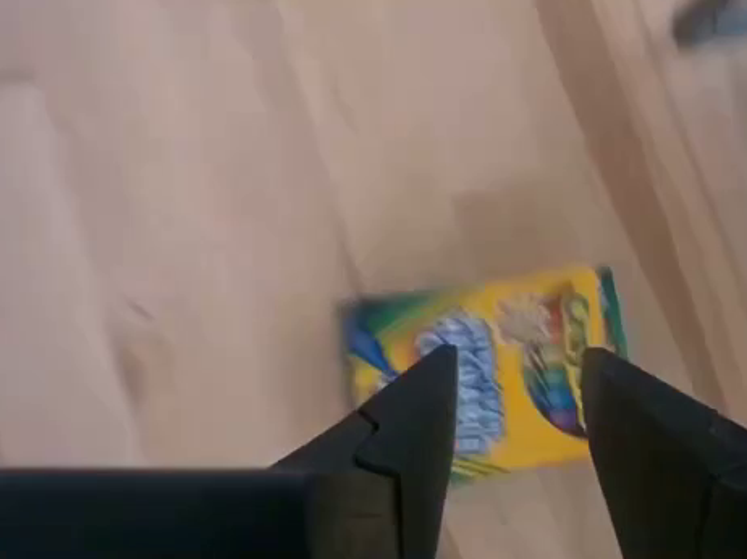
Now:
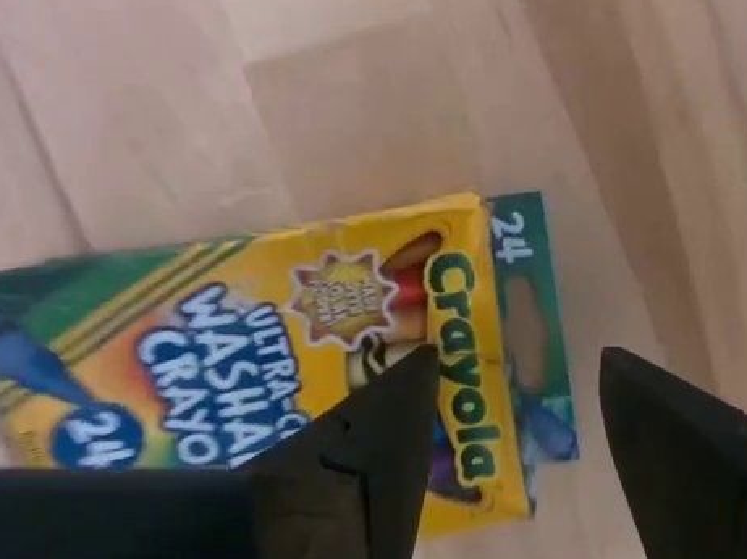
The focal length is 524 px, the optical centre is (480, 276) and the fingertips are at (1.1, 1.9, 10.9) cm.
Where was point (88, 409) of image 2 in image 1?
[386, 374]
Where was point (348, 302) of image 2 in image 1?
[522, 320]
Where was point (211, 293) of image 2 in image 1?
[453, 312]
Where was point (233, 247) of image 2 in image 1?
[467, 288]
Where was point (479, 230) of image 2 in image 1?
[592, 281]
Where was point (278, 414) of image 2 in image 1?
[482, 382]
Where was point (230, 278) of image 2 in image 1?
[464, 305]
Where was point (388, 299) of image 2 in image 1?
[543, 319]
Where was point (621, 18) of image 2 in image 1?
[648, 172]
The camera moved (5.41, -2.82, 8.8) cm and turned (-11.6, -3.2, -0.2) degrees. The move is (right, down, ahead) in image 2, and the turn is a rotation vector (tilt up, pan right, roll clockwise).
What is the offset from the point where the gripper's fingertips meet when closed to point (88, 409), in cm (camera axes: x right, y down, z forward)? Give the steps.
Match in image 1: (386, 374)
Lens distortion: small
Without the rotation = (386, 374) rotated by (11.6, 3.2, 0.2) degrees = (417, 266)
Parallax in x = 417 - 88 = 329 px
Pixels from centre = 417 - 480 = -63 px
Depth = (focal length * move right - pixels from centre * move ahead) / parallax = (524 * 5.41 - (-63) * 8.8) / 329 = (2834.84 - (-554.4)) / 329 = 3389.24 / 329 = 10.3 cm
Right of the camera = (x - centre x) * depth / focal length = (88 - 480) * 10.3 / 524 = -7.7 cm
Down from the camera = (y - centre y) * depth / focal length = (409 - 276) * 10.3 / 524 = 2.6 cm
Offset = (right, down, depth) - fingertips = (-7.7, 2.6, 10.3) - (1.1, 1.9, 10.9) = (-8.8, 0.7, -0.6) cm
Between the fingers? no
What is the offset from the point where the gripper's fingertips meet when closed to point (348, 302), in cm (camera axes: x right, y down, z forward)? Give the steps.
Match in image 1: (522, 320)
Lens distortion: small
Without the rotation = (522, 320) rotated by (11.6, 3.2, 0.2) degrees = (552, 214)
Parallax in x = 552 - 348 = 204 px
Pixels from centre = 552 - 480 = 72 px
Depth = (focal length * move right - pixels from centre * move ahead) / parallax = (524 * 5.41 - 72 * 8.8) / 204 = (2834.84 - 633.6) / 204 = 2201.24 / 204 = 10.8 cm
Right of the camera = (x - centre x) * depth / focal length = (348 - 480) * 10.8 / 524 = -2.7 cm
Down from the camera = (y - centre y) * depth / focal length = (302 - 276) * 10.8 / 524 = 0.5 cm
Offset = (right, down, depth) - fingertips = (-2.7, 0.5, 10.8) - (1.1, 1.9, 10.9) = (-3.8, -1.4, -0.1) cm
Between the fingers? maybe
